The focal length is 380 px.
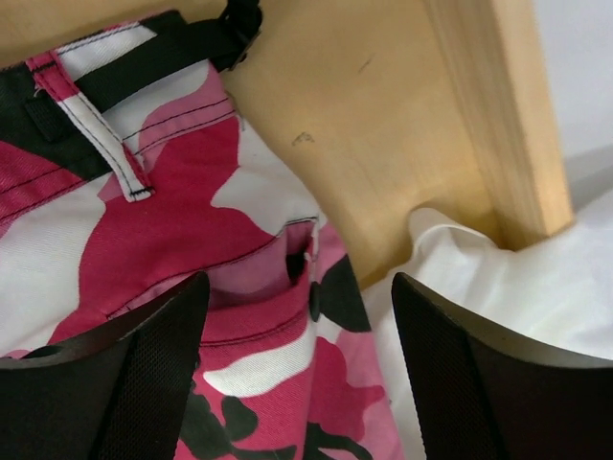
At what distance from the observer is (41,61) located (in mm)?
129

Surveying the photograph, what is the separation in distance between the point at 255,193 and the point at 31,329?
0.330 feet

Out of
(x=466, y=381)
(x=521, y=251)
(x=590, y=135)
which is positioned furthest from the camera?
(x=590, y=135)

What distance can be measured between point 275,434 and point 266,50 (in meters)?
0.171

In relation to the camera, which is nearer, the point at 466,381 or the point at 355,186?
the point at 466,381

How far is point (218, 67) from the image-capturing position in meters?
0.158

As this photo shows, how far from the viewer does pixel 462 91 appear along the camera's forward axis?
0.194 meters

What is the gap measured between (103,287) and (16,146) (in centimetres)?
5.9

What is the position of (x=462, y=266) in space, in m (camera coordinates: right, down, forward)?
(0.084, 0.019, 0.203)

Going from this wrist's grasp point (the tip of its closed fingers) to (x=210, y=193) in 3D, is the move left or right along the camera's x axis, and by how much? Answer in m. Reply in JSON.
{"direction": "left", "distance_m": 0.036}

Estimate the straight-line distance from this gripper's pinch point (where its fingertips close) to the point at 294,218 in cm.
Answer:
2.6

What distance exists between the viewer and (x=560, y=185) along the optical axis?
184 millimetres

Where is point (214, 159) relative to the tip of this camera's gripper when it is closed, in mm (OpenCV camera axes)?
(-35, -48, 6)

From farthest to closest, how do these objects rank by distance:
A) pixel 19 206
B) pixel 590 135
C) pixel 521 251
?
pixel 590 135 → pixel 521 251 → pixel 19 206

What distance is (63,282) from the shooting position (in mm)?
142

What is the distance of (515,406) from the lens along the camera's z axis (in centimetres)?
6.2

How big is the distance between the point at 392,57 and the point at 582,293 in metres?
0.166

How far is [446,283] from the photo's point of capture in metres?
0.204

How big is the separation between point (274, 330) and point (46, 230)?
0.093m

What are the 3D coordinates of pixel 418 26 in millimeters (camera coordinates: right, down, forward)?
(53, -99, 179)

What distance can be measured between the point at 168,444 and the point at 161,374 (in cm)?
2.2

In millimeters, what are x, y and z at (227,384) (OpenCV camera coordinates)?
(-32, 62, 151)

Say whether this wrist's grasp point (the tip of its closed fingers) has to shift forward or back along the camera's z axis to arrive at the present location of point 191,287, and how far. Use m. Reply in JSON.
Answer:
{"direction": "back", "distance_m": 0.027}

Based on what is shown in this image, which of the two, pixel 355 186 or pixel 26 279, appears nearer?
pixel 26 279

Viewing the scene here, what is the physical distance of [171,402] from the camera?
0.340 ft

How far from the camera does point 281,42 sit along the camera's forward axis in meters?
0.171

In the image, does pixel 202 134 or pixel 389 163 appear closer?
pixel 202 134
